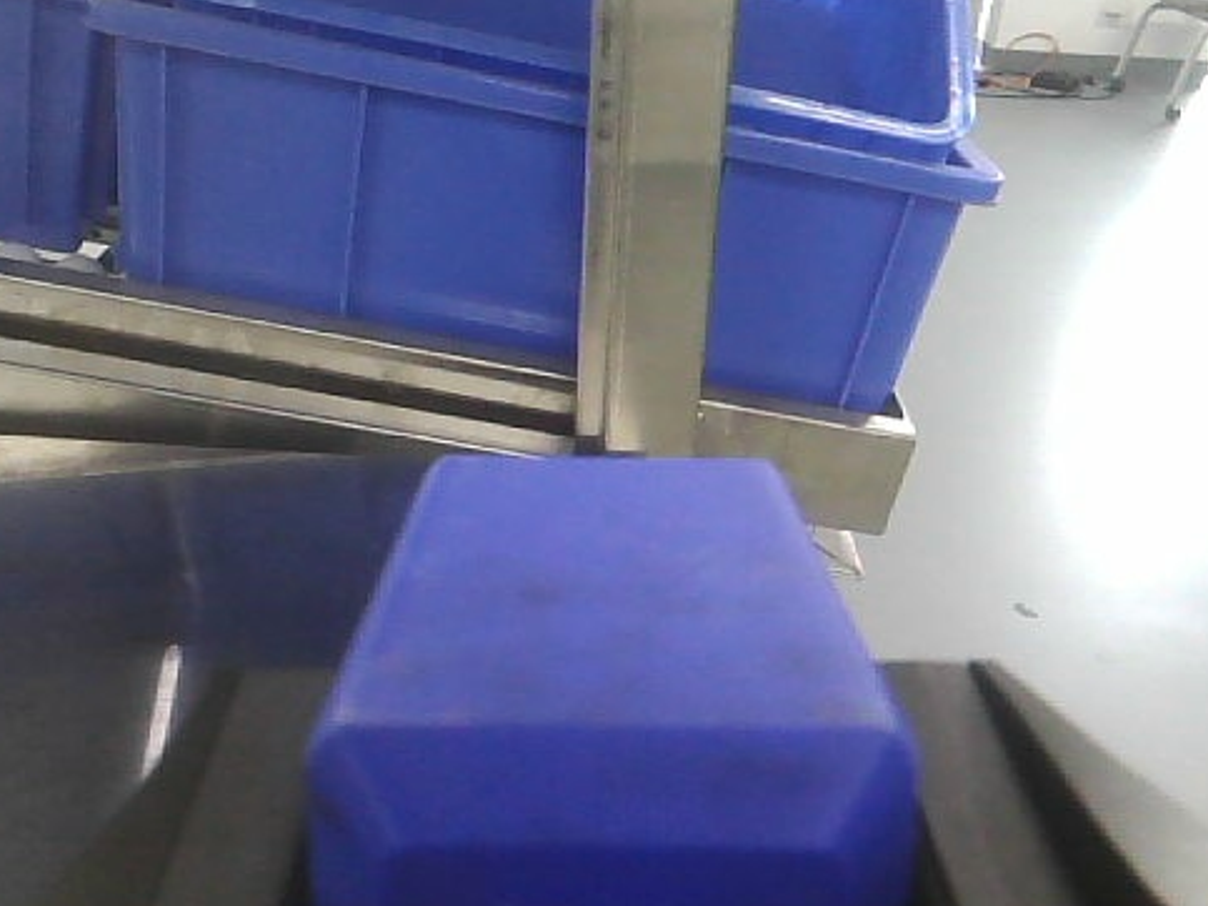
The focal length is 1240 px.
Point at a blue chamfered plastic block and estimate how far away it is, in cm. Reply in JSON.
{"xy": [614, 754], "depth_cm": 8.0}
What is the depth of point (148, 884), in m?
0.082
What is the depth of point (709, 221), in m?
0.590
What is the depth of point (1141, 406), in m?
2.258
